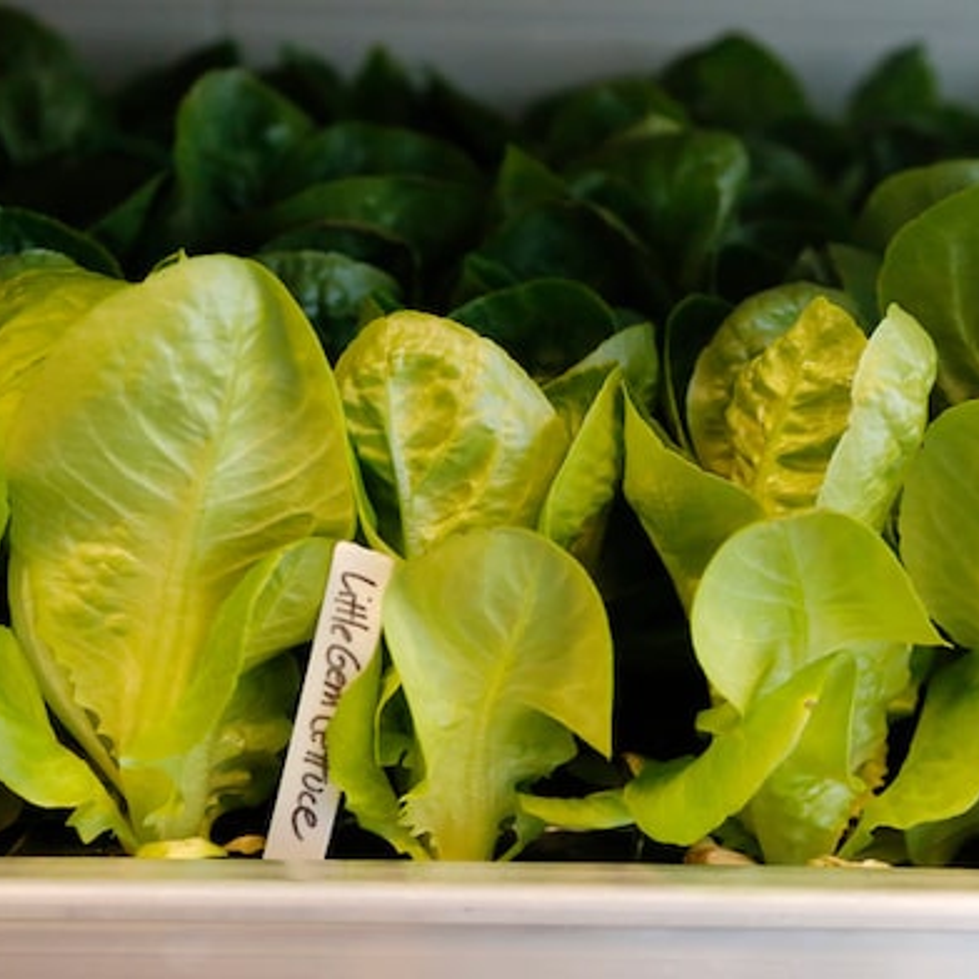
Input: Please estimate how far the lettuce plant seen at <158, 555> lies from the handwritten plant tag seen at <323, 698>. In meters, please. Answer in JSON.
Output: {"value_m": 0.053}
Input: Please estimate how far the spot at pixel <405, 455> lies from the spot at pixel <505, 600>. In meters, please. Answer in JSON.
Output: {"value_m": 0.055}
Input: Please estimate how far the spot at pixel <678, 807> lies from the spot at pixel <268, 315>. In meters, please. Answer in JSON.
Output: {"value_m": 0.151}
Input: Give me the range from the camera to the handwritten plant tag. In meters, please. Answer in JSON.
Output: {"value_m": 0.670}
